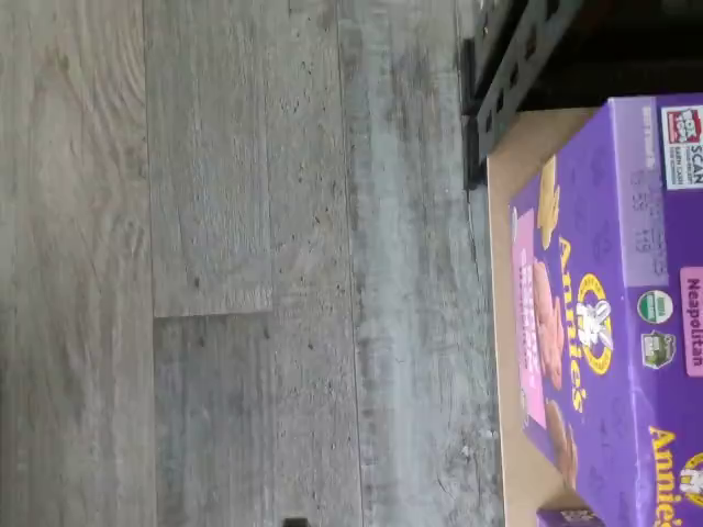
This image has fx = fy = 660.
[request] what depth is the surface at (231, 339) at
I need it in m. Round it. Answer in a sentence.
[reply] The camera is separated from the surface at (231, 339) by 0.47 meters.
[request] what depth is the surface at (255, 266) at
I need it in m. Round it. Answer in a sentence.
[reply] The camera is separated from the surface at (255, 266) by 0.47 meters.
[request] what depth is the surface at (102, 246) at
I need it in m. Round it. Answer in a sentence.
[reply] The camera is separated from the surface at (102, 246) by 0.48 meters.
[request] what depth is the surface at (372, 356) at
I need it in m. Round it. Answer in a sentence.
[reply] The camera is separated from the surface at (372, 356) by 0.47 meters.
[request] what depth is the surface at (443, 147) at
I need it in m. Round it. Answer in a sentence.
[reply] The camera is separated from the surface at (443, 147) by 0.48 meters.
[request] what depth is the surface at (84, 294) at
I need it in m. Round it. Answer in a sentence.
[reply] The camera is separated from the surface at (84, 294) by 0.48 meters.
